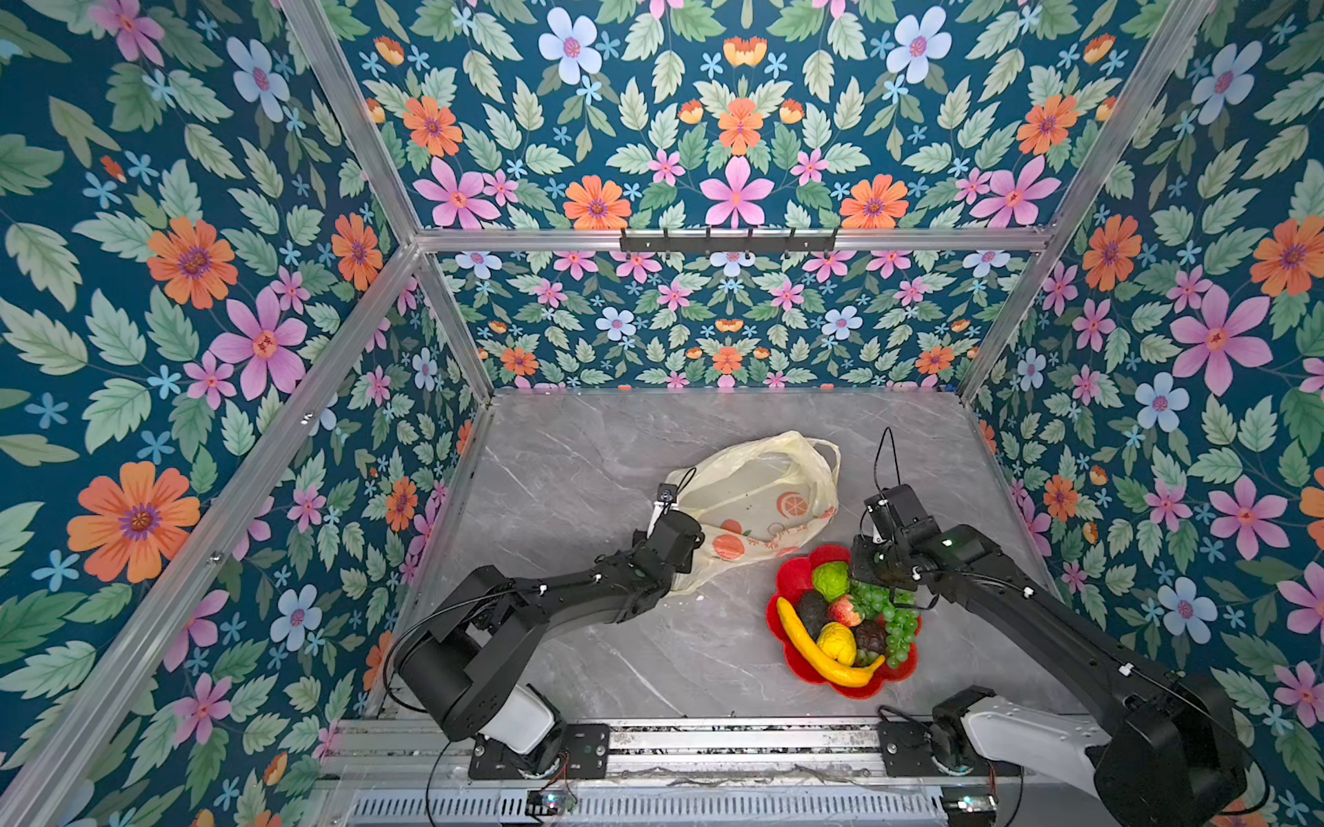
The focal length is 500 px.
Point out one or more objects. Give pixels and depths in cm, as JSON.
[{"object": "black hook rail", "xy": [825, 246], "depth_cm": 94.3}]
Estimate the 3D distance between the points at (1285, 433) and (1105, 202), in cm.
47.7
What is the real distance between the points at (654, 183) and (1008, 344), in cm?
83.2
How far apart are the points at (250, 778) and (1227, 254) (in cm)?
141.6
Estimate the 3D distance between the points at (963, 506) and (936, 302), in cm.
43.3
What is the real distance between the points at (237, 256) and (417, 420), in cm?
44.0
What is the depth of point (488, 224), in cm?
93.5
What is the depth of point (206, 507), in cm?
57.2
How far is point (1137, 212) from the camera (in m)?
0.80
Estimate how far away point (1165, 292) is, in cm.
74.1
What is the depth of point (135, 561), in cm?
50.9
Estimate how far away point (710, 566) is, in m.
0.92
